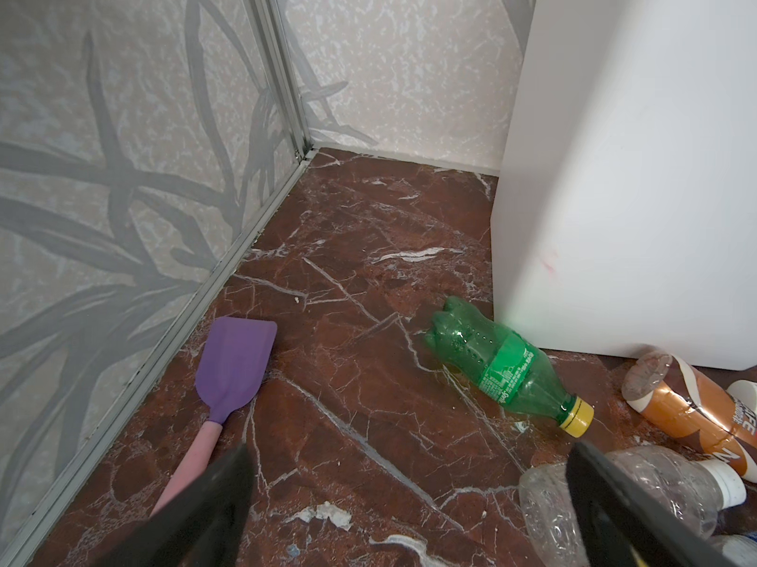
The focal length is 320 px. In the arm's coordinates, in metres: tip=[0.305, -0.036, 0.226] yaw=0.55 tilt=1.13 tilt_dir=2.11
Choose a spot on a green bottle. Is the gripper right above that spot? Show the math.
Green bottle: at (499, 361)
Going straight down, the gripper lands at: (403, 519)
Offset right in the picture ≈ 0.085 m
Offset up in the picture ≈ 0.104 m
Picture right, in the arm's axes = (cos(yaw), sin(yaw)) = (cos(0.55), sin(0.55)) = (0.853, 0.523)
Picture up, in the arm's axes = (-sin(yaw), cos(yaw)) = (-0.523, 0.853)
Move = offset right * picture right + offset up * picture up = 0.085 * (0.853, 0.523) + 0.104 * (-0.523, 0.853) = (0.018, 0.133) m
New position = tip + move = (0.305, -0.036) + (0.018, 0.133) = (0.323, 0.097) m
Distance to move = sqrt(0.018^2 + 0.133^2) = 0.134 m
Lined up (within 0.02 m)? 0.134 >= 0.02, so no
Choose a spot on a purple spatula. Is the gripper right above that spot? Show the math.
Purple spatula: at (240, 339)
Going straight down, the gripper lands at: (403, 519)
Offset right in the picture ≈ -0.171 m
Offset up in the picture ≈ 0.147 m
Picture right, in the arm's axes = (cos(yaw), sin(yaw)) = (cos(0.55), sin(0.55)) = (0.853, 0.523)
Picture up, in the arm's axes = (-sin(yaw), cos(yaw)) = (-0.523, 0.853)
Move = offset right * picture right + offset up * picture up = -0.171 * (0.853, 0.523) + 0.147 * (-0.523, 0.853) = (-0.223, 0.036) m
New position = tip + move = (0.305, -0.036) + (-0.223, 0.036) = (0.082, 0.000) m
Distance to move = sqrt((-0.223)^2 + 0.036^2) = 0.226 m
Lined up (within 0.02 m)? 0.226 >= 0.02, so no
